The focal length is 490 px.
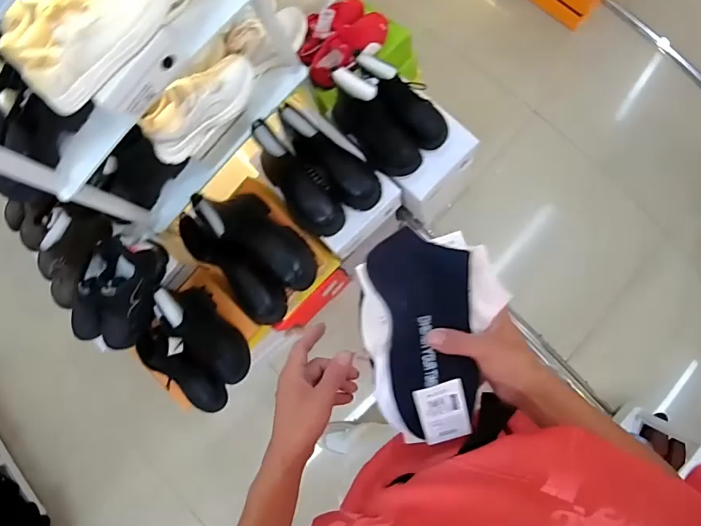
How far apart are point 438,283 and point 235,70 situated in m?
0.66

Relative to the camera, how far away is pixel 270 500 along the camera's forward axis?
0.42 meters

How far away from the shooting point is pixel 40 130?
2.156 ft

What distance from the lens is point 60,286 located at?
3.264 feet

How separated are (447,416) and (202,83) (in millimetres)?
724

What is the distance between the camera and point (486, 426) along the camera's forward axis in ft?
1.62

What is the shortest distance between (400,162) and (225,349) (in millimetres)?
564

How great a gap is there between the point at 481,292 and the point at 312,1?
0.95 meters

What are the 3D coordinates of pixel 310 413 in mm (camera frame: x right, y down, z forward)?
(-38, 146, 457)

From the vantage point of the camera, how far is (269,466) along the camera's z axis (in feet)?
1.43

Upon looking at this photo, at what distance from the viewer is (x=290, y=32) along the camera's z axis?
99.0cm

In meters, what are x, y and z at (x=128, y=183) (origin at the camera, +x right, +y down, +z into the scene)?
(-0.485, -0.170, 0.974)

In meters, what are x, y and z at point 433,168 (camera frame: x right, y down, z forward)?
(0.191, -0.211, 1.079)

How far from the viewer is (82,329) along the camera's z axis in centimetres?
95.6

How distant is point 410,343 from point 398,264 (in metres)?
0.08

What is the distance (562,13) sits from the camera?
1.44 metres

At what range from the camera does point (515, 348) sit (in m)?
0.44

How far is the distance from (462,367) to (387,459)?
170 mm
